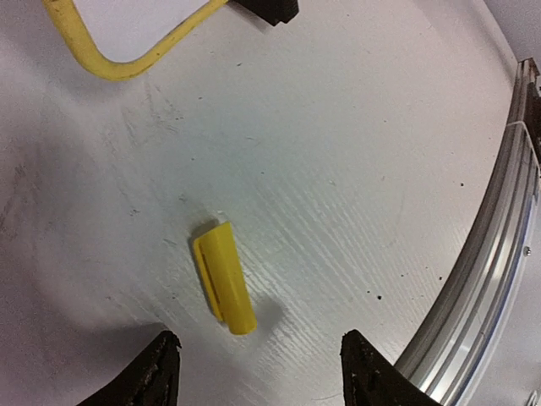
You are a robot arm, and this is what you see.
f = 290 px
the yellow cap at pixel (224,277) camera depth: 100 mm.
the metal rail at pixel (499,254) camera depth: 187 mm.
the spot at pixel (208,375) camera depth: 100 mm.
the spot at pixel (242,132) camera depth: 118 mm.
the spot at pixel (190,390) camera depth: 96 mm.
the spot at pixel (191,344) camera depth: 99 mm.
